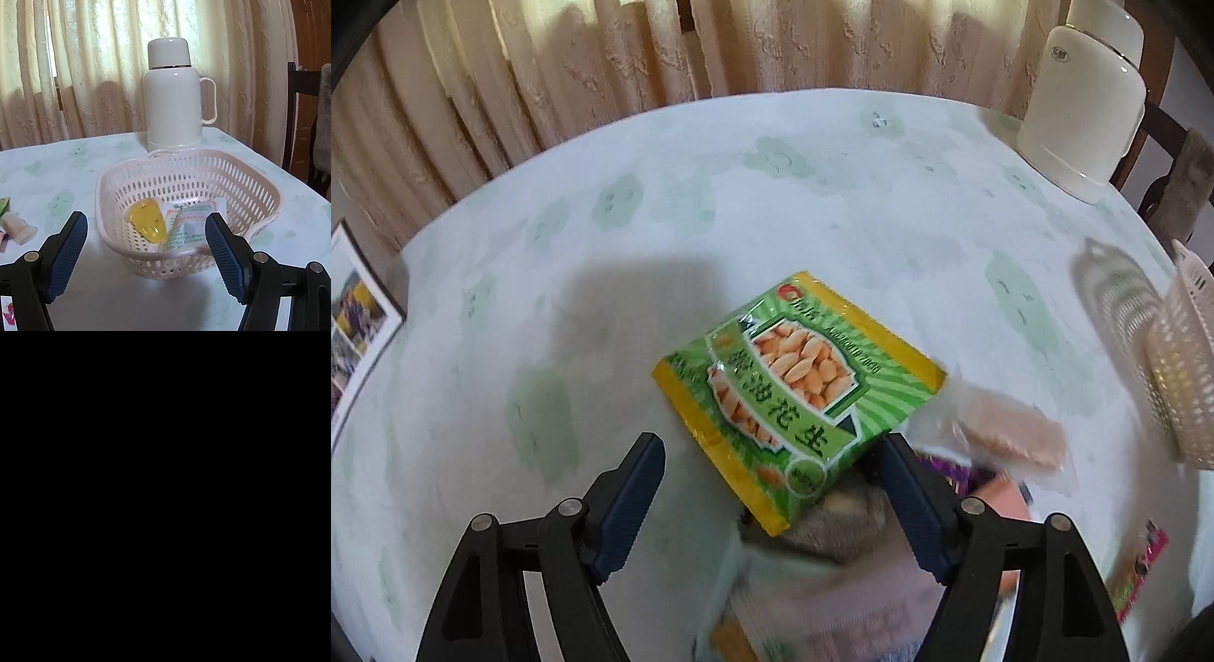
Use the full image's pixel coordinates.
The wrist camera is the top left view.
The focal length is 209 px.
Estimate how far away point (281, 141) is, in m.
1.03
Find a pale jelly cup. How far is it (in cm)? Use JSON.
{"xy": [19, 226], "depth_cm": 23.2}
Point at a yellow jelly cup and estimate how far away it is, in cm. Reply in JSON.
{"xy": [148, 225], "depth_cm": 21.8}
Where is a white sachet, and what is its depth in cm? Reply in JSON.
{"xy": [189, 221], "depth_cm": 20.7}
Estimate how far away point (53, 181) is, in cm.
37.8
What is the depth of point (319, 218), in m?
0.20
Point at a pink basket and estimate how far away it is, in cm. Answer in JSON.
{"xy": [246, 180], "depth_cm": 21.1}
